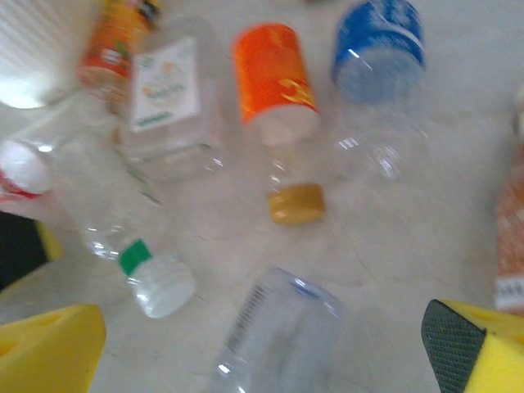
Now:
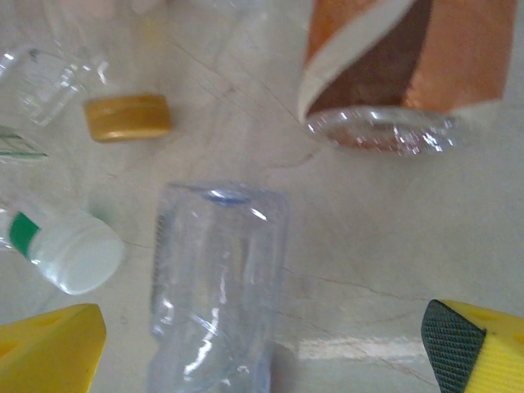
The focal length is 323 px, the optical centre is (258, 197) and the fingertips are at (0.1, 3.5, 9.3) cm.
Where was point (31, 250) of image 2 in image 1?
[135, 273]
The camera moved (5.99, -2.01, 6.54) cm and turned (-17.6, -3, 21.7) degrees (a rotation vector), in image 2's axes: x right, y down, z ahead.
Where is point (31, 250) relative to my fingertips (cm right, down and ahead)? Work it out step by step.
In image 1: (135, 273)
Lens distortion: small
Corrected for the turn = (135, 273) rotated by (17.6, 3, -21.7) degrees = (175, 209)
Parallax in x = 175 - 31 = 144 px
Pixels from centre = 175 - 258 = -83 px
Depth = (focal length * move right - pixels from centre * move ahead) / parallax = (323 * 5.99 - (-83) * 6.54) / 144 = (1934.77 - (-542.82)) / 144 = 2477.59 / 144 = 17.2 cm
Right of the camera = (x - centre x) * depth / focal length = (31 - 258) * 17.2 / 323 = -12.1 cm
Down from the camera = (y - centre y) * depth / focal length = (250 - 197) * 17.2 / 323 = 2.8 cm
From the fingertips = (right, down, depth) - fingertips = (-12.1, 2.8, 17.2) - (0.1, 3.5, 9.3) = (-12.2, -0.7, 7.9) cm
If I closed now, would that point be between the fingertips? no
